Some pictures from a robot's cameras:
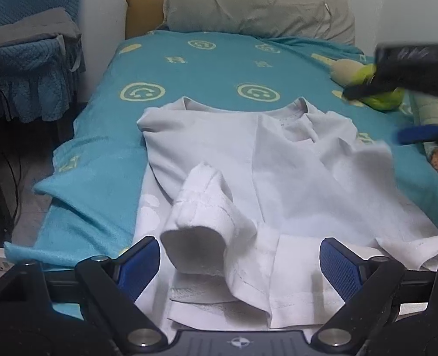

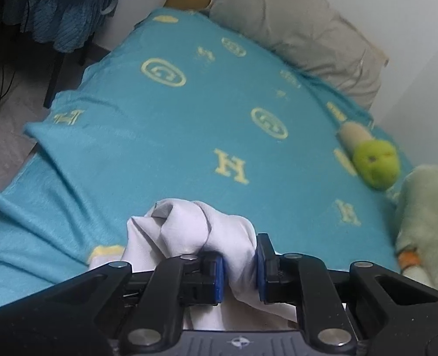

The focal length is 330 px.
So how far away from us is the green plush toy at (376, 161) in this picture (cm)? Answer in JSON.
{"value_cm": 64.8}
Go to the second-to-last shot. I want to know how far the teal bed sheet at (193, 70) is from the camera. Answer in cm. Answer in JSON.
{"value_cm": 62.7}
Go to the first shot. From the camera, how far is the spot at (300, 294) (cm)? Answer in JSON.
{"value_cm": 17.1}
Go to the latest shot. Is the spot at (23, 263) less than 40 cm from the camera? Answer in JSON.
{"value": true}
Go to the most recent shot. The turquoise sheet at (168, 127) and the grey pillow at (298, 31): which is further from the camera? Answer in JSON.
{"value": "grey pillow"}
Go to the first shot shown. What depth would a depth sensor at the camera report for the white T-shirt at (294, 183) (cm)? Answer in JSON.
{"value_cm": 25.5}
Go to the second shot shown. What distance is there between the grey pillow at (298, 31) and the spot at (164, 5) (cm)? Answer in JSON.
{"value_cm": 45.8}
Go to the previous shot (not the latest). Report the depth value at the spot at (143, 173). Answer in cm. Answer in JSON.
{"value_cm": 33.2}
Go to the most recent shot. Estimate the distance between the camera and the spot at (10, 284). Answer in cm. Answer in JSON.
{"value_cm": 17.1}
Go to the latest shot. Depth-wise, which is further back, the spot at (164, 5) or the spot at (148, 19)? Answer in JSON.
{"value": "spot at (164, 5)"}
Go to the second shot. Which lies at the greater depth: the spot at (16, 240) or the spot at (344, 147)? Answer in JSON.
{"value": "spot at (344, 147)"}
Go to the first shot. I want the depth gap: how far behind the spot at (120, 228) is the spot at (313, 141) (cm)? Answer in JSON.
{"value_cm": 8.3}
